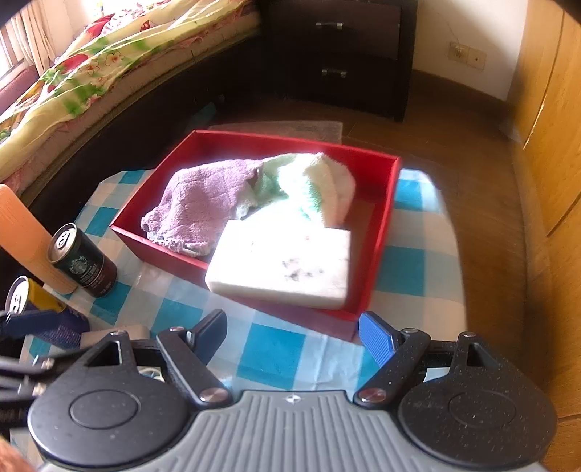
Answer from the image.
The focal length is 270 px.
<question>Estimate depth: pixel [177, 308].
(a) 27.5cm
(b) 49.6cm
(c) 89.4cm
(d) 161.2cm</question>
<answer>a</answer>
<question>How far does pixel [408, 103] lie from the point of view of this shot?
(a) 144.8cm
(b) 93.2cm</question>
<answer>b</answer>
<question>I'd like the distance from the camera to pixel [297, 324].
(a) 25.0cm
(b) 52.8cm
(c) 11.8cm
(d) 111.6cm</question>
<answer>a</answer>
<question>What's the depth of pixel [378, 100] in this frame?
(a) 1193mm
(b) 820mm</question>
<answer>b</answer>
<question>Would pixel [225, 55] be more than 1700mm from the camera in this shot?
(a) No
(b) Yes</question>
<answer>a</answer>
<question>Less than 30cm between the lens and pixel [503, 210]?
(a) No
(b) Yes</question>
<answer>a</answer>
